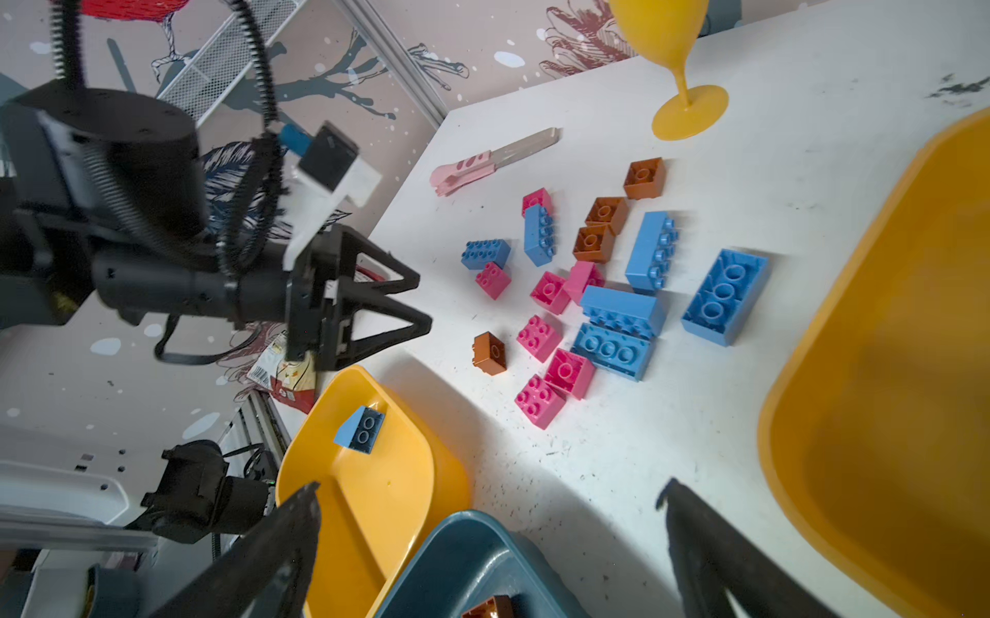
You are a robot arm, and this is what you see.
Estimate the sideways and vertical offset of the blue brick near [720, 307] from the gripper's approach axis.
right: 16.8 centimeters, down: 3.0 centimeters

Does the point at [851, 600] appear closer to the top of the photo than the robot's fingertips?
no

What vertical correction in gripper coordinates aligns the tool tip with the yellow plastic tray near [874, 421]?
down: 5.6 centimeters

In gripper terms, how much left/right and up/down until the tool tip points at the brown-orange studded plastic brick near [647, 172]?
right: 16.0 centimeters, up: 4.0 centimeters

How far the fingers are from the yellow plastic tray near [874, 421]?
23.7 centimeters

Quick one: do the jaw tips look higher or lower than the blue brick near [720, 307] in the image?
lower

